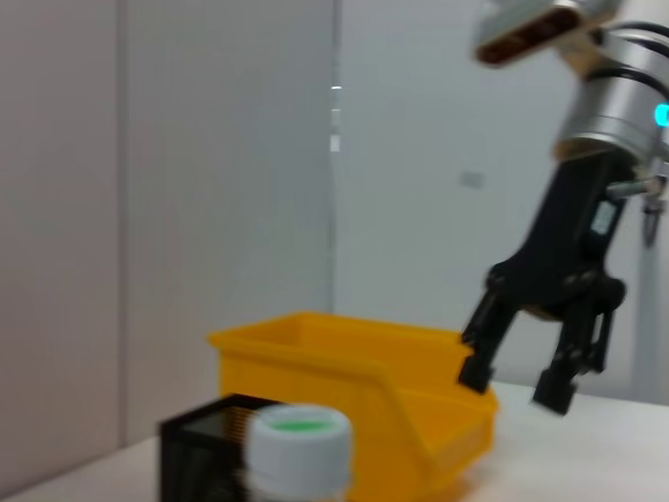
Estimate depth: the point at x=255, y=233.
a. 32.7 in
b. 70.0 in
a
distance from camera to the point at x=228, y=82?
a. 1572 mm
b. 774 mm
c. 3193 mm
b
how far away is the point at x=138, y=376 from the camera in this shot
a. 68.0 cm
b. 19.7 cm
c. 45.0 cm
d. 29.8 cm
a
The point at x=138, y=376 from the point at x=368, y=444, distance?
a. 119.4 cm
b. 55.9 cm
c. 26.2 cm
c
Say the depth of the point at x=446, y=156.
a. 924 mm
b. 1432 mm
a
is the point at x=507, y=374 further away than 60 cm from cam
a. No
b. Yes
b
